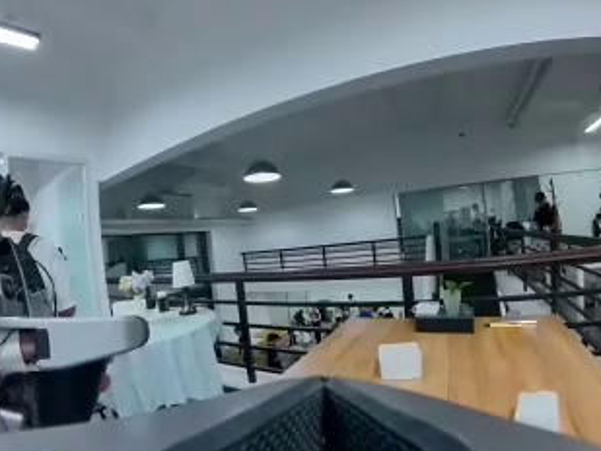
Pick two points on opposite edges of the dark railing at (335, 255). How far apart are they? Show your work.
Physical span ≈ 468.8 cm
Endpoints: (244, 264), (425, 247)
Span in the image = √((425 - 244)² + (264 - 247)²) = 182 px
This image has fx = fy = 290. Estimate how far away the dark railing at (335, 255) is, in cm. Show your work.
Distance from the camera = focal length · physical span / span in the image = 290 · 468.8 / 182 = 747.0 cm
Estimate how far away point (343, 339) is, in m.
1.25
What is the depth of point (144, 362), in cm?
133.0
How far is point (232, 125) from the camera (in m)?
2.19
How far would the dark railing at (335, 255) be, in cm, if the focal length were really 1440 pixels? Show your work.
Distance from the camera = focal length · physical span / span in the image = 1440 · 468.8 / 182 = 3709.2 cm
